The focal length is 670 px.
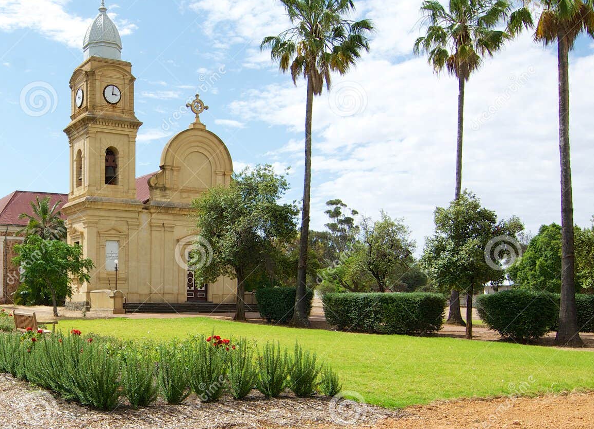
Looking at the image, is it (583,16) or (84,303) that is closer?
(583,16)

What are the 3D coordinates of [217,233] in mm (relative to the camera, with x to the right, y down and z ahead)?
(-3840, 891, 32092)

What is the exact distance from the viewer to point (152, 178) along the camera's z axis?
4045cm

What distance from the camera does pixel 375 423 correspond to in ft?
30.0

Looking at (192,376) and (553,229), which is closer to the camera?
(192,376)

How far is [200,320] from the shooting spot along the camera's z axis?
3017 centimetres

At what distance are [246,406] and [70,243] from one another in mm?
32685

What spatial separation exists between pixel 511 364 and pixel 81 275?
73.8ft

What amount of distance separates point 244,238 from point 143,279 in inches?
462

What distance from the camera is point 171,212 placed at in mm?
41038

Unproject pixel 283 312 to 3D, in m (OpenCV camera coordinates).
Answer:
(-0.60, 4.43, 30.31)

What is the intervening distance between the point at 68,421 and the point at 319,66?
2134 cm

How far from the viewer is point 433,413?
32.4 ft

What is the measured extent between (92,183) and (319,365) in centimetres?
2804

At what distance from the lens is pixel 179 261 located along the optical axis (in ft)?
135

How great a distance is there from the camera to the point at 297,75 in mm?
27968

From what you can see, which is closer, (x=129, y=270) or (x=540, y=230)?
(x=129, y=270)

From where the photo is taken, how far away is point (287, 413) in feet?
31.2

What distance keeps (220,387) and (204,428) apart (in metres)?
1.49

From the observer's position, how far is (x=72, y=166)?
132ft

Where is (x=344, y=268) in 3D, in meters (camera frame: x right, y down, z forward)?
(2.80, 3.22, 40.14)

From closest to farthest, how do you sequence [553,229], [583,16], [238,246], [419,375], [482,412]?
1. [482,412]
2. [419,375]
3. [583,16]
4. [238,246]
5. [553,229]

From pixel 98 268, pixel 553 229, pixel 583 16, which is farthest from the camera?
pixel 553 229
